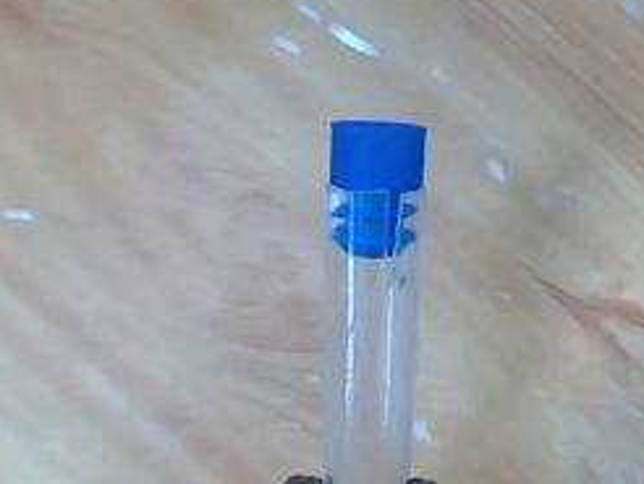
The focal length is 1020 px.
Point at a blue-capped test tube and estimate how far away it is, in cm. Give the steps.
Location: (378, 158)
Edges: (330, 401), (411, 404)
Size in pixels = sqrt((411 - 330)^2 + (404 - 401)^2) = 81 px
Physical size ≈ 1.1 cm
Depth = focal length * physical size / size in pixels = 1020 * 1.1 / 81 = 13.9 cm
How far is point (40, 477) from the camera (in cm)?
21.9
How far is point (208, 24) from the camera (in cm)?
20.4
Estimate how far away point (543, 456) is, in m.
0.208
